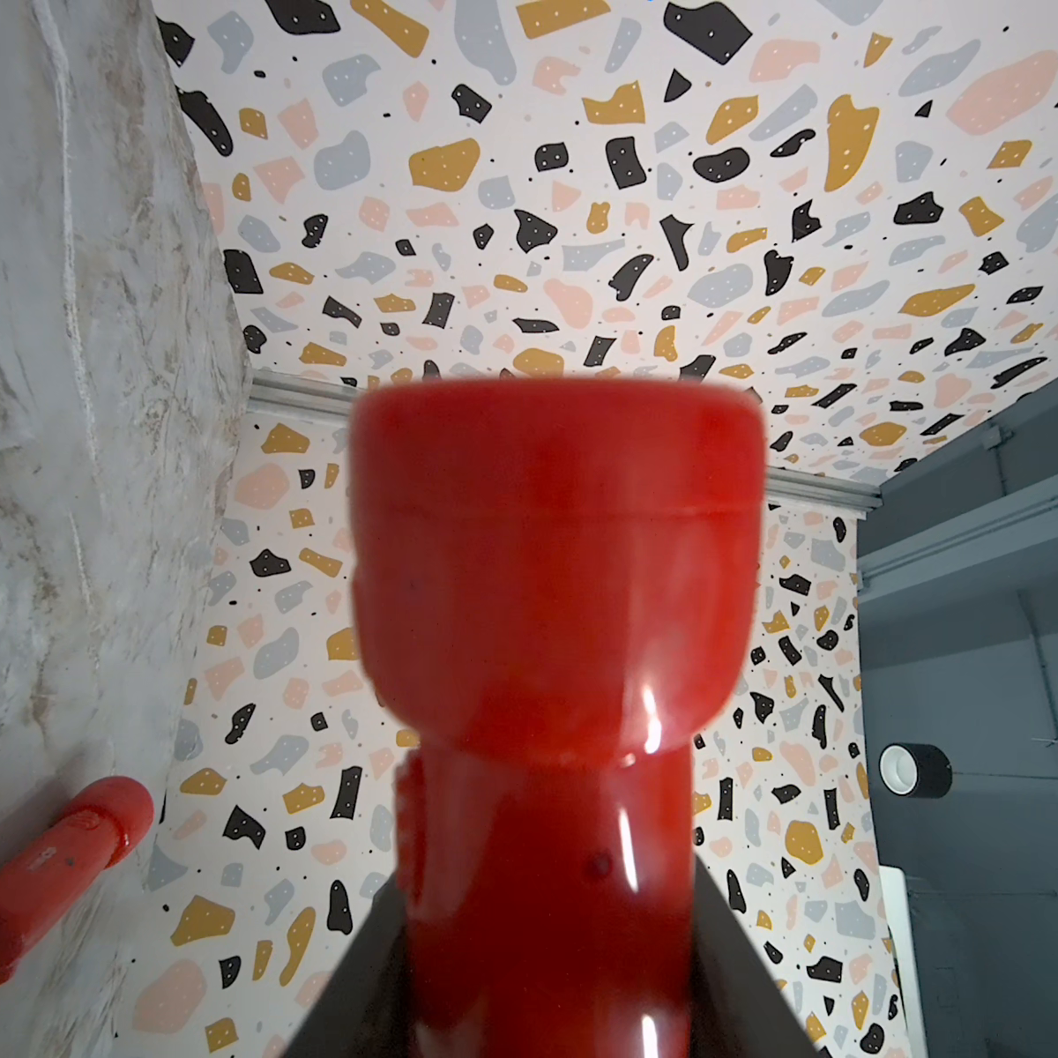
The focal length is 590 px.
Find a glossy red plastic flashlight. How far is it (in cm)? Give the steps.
Location: (18, 905)
Edge pixels: (18, 855), (71, 906)
Apparent size = √((71 - 18)² + (906 - 855)²) = 74 px
True size ≈ 3.4 cm
Depth = focal length × true size / apparent size = 590 × 3.4 / 74 = 27.1 cm
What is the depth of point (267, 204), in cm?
51.4
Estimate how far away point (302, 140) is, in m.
0.46
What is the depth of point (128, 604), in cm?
41.9
